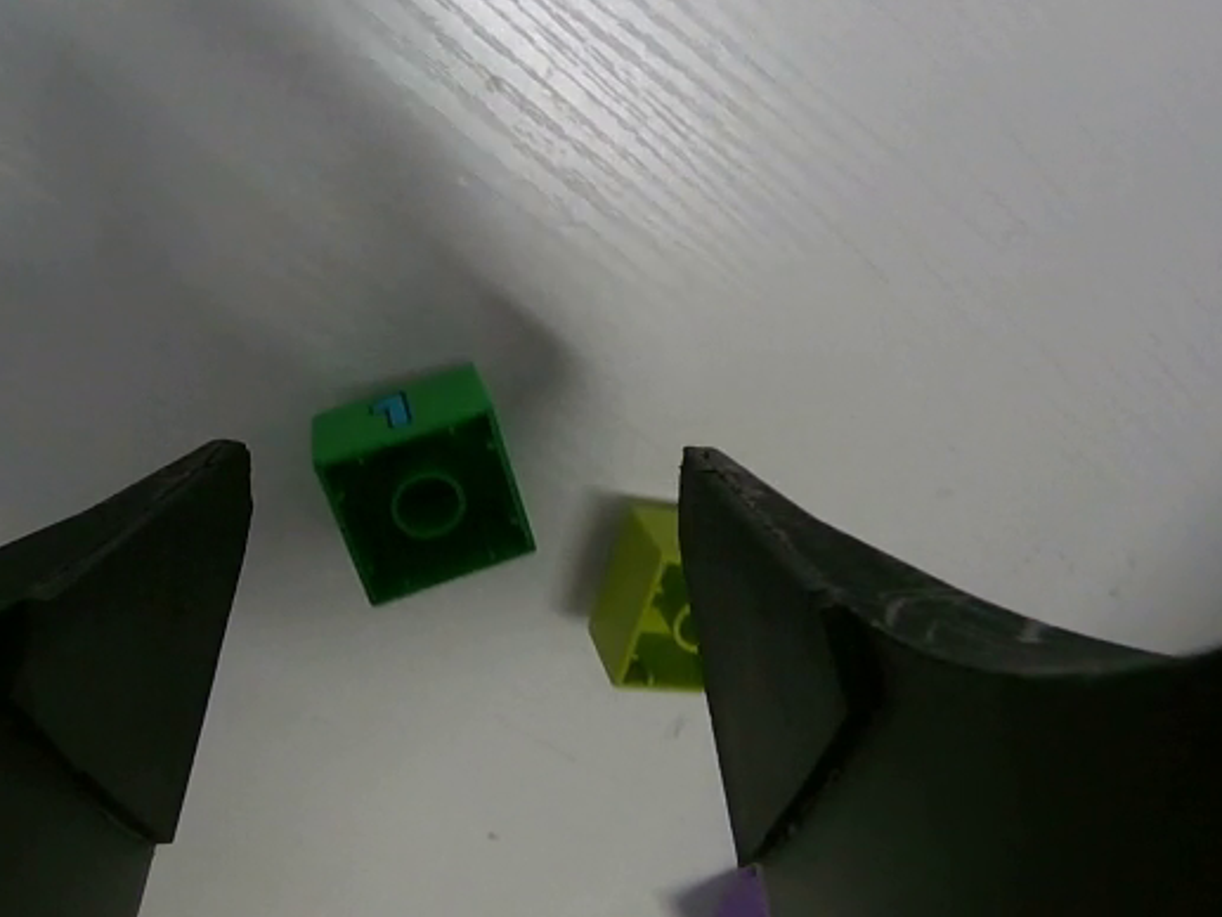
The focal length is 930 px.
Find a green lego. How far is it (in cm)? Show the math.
Location: (412, 469)
Edges: (387, 391), (452, 577)
Size in pixels = √((452 − 387)² + (577 − 391)²) = 197 px
Actual size ≈ 3.5 cm
Distance = focal length × actual size ÷ size in pixels = 930 × 3.5 ÷ 197 = 16.5 cm
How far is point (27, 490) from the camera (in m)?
0.169
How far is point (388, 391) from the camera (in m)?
0.172
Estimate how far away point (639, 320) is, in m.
0.180
